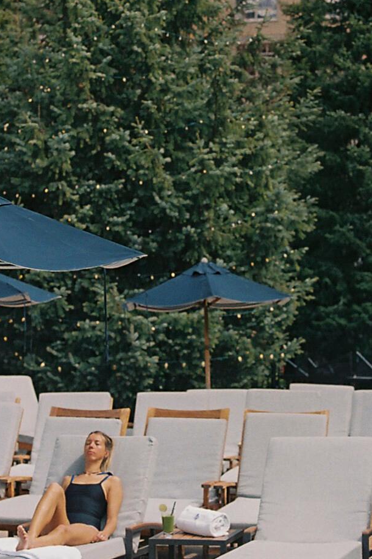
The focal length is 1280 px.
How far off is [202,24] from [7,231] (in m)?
13.5

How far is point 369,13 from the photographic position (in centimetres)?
2654

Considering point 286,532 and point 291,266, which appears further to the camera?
point 291,266

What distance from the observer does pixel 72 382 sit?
18596mm

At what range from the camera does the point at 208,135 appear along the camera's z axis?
64.6 ft

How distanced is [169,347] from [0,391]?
163 inches

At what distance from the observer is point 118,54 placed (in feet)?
62.2

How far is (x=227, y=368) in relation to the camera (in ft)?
65.0

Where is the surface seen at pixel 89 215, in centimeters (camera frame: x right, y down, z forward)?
(-137, -91, 1814)

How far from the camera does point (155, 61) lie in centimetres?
1888

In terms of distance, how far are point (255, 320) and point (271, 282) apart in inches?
30.6

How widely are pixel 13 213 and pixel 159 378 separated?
35.2 feet

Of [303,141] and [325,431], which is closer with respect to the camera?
[325,431]

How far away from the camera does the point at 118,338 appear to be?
1804cm

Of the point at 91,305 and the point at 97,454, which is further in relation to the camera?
the point at 91,305

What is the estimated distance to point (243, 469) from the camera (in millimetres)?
9528

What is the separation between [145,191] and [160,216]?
453 millimetres

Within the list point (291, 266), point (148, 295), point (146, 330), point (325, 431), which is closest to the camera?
point (325, 431)

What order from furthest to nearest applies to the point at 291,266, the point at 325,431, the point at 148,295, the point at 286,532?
the point at 291,266 > the point at 148,295 > the point at 325,431 > the point at 286,532

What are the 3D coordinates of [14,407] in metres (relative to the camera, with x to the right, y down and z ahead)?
(-1.40, 1.04, 10.46)

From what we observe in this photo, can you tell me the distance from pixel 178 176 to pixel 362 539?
11615mm

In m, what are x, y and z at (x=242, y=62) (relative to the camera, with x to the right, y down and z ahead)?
(1.08, -4.14, 24.36)

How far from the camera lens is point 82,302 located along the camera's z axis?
61.7 ft
